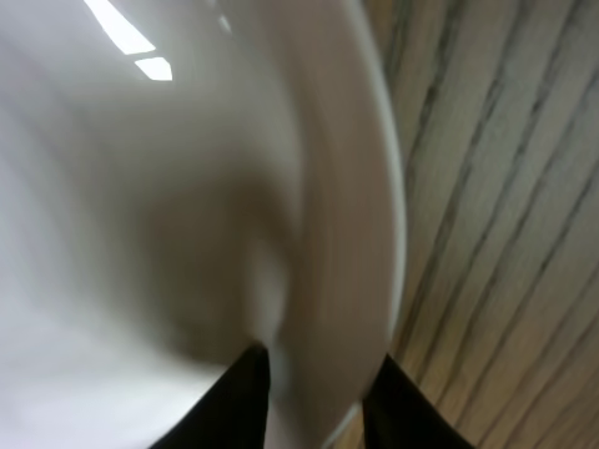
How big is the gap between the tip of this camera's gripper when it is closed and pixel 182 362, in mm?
31

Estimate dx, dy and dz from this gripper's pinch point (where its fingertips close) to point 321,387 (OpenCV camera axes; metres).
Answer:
(0.003, 0.004, 0.001)

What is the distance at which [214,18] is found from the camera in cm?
6.6

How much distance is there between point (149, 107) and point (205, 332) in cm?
5.2

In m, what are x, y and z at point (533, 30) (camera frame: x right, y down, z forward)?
(0.036, -0.030, 0.061)

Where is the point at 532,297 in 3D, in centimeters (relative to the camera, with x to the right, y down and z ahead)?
(5.4, 1.7, 9.3)

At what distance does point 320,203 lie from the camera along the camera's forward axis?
80 mm

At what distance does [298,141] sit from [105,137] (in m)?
0.035

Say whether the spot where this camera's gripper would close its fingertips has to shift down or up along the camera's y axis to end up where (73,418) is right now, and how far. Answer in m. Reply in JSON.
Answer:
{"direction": "down", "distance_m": 0.017}

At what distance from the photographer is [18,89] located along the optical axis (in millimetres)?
70

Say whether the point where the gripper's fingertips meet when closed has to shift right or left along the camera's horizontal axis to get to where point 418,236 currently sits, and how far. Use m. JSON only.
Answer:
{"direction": "right", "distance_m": 0.022}

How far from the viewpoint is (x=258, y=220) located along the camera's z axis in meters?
0.083

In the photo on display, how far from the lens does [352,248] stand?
83 millimetres

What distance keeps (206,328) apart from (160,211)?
0.102 feet

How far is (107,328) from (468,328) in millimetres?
86

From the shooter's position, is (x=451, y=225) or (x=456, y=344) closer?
(x=451, y=225)

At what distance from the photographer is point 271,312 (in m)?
0.093

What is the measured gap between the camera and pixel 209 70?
0.228ft

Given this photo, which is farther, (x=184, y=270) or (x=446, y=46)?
(x=184, y=270)

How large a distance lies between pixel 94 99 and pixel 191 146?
0.060ft

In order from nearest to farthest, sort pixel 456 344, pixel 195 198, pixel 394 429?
1. pixel 394 429
2. pixel 195 198
3. pixel 456 344

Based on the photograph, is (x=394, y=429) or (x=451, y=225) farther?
(x=451, y=225)

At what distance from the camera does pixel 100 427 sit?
11.1 cm

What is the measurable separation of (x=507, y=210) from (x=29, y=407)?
0.410 feet

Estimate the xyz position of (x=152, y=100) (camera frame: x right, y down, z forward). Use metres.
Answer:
(-0.026, -0.022, 0.072)

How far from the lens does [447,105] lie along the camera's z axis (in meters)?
0.067

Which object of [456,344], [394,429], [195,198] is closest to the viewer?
[394,429]
